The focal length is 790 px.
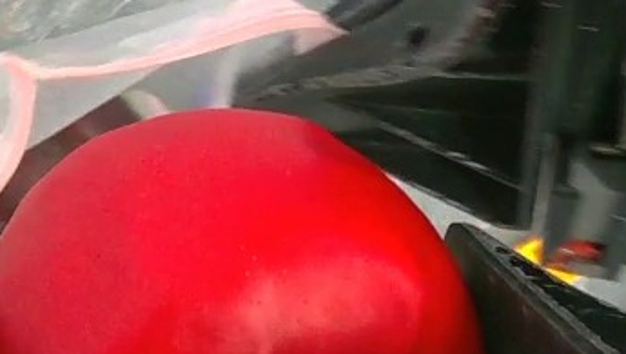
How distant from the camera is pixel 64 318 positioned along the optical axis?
9.6 centimetres

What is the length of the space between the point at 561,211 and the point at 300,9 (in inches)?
2.71

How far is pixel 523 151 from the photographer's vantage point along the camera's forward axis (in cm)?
15.9

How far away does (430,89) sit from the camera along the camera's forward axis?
0.160 metres

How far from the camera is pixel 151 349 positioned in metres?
0.091

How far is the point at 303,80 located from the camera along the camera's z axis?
0.174 meters

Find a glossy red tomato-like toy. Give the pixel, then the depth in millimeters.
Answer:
[222, 311], 93 millimeters

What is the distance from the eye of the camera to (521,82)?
0.144 metres

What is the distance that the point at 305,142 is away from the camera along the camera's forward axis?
0.117 m

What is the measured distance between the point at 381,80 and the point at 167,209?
0.222 ft

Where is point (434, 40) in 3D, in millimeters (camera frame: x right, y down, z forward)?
(21, -24, 137)

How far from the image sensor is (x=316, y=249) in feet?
0.331

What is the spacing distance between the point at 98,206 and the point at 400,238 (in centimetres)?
4.1

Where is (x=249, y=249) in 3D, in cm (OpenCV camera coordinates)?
(-0.8, 0.9, 9.8)

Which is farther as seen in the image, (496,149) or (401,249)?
(496,149)
